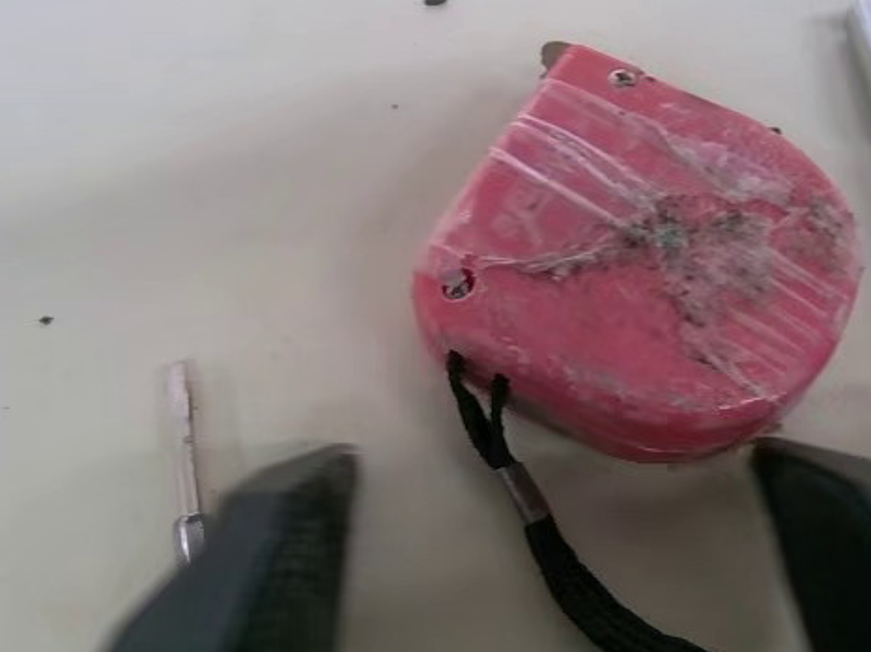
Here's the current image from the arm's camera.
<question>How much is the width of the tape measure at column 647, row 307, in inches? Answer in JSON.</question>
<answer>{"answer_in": 2.2}</answer>
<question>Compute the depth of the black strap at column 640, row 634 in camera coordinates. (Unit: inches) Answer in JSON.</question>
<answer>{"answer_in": 3.7}</answer>
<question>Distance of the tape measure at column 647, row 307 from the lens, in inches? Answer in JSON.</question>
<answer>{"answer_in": 4.0}</answer>
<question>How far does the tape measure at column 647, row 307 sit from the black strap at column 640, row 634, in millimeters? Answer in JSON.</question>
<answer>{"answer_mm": 43}</answer>
